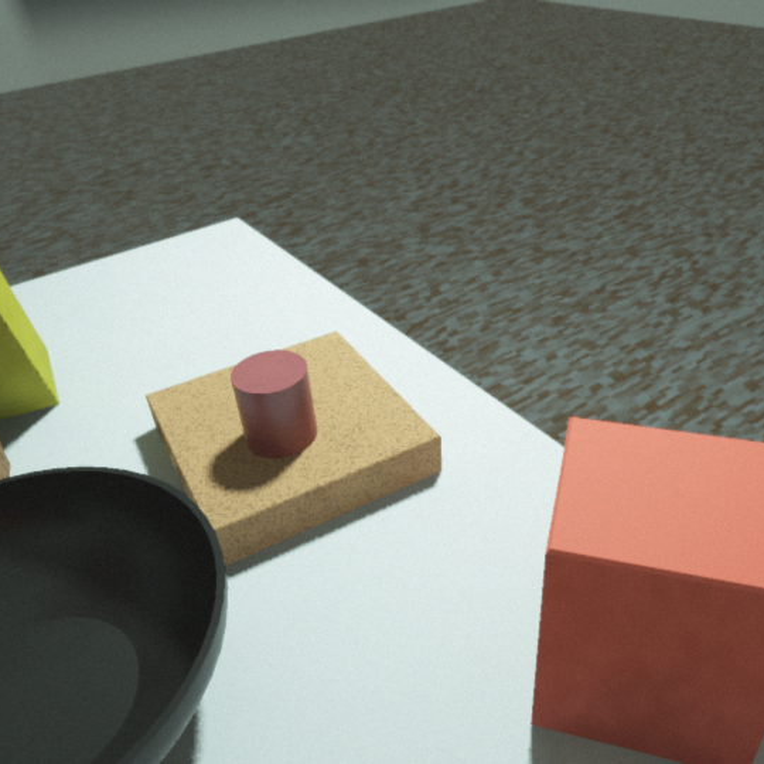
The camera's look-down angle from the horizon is 36°.
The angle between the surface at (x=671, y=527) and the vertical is 90°.
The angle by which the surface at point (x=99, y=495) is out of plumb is 17°.
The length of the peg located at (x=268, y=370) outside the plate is 1 in.
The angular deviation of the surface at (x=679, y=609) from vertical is 0°.
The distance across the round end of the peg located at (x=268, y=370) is 1 in.
